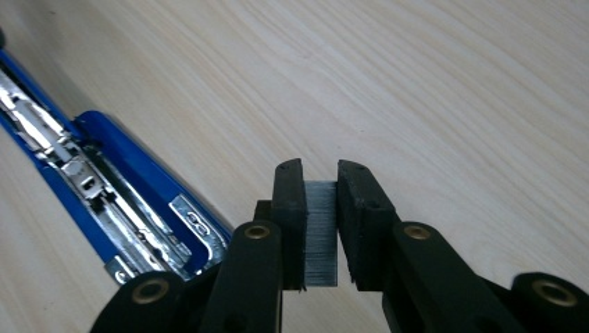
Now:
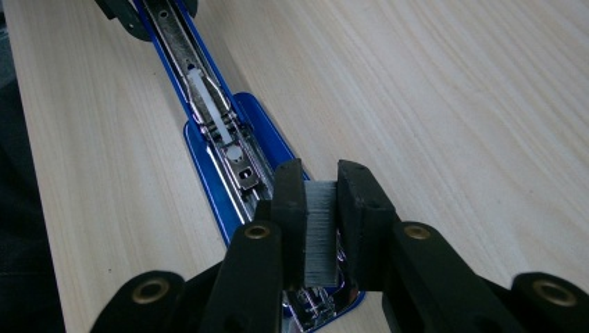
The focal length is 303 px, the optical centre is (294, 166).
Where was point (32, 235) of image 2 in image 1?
out of view
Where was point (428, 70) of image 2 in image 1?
[261, 49]
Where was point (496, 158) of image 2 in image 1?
[331, 112]
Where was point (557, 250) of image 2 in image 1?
[392, 175]
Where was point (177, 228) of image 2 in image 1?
[52, 259]
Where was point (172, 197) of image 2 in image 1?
[41, 231]
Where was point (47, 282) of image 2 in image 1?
out of view
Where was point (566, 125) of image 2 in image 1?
[380, 70]
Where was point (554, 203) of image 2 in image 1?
[383, 137]
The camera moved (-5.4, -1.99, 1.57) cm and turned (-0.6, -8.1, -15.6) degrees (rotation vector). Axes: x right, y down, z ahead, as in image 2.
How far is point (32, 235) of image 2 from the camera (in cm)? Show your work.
Same point in image 1: out of view, so can't triangulate
Depth ≈ 20.2 cm
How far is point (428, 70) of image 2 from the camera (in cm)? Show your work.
Same point in image 1: (261, 49)
Lens distortion: small
With the camera's turn undone = (261, 49) rotated by (0.6, 8.1, 15.6) degrees = (337, 46)
Disparity in x = 337 - 428 = -91 px
Pixels from centre = 337 - 294 = 43 px
Depth = (focal length · move right - pixels from centre · move ahead) / disparity = (303 · (-5.4) - 43 · 1.57) / (-91) = (-1636.2 - 67.51) / (-91) = -1703.71 / (-91) = 18.7 cm
